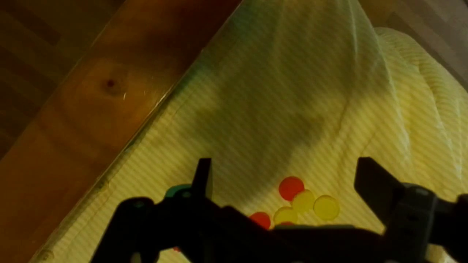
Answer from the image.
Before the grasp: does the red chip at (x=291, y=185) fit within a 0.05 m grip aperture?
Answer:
Yes.
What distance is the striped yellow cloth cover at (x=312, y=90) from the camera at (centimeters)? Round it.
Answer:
The distance between the lens and the striped yellow cloth cover at (x=312, y=90) is 31 cm.
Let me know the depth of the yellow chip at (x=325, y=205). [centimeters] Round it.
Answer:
The distance between the lens and the yellow chip at (x=325, y=205) is 34 cm.
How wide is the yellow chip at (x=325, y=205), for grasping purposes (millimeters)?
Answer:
To fit around the yellow chip at (x=325, y=205), the fingers should spread 35 mm.
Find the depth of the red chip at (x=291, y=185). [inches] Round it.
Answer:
From the viewpoint of this photo, the red chip at (x=291, y=185) is 13 in away.
